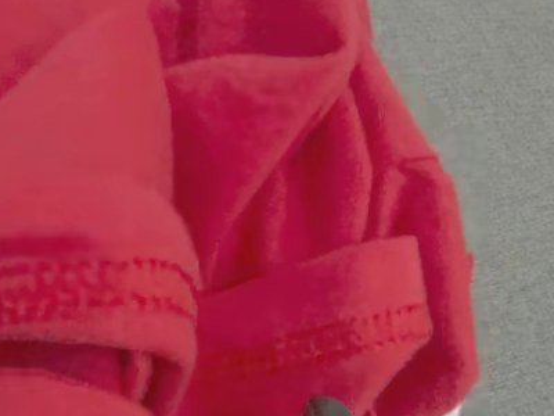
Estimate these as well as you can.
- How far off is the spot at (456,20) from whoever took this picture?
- 30.4cm
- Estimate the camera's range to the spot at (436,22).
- 29.8cm
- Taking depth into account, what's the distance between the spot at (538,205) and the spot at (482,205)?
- 2.4cm
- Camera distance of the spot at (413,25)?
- 29.2cm
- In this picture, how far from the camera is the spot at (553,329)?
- 23.4cm
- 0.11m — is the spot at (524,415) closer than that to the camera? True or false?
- false
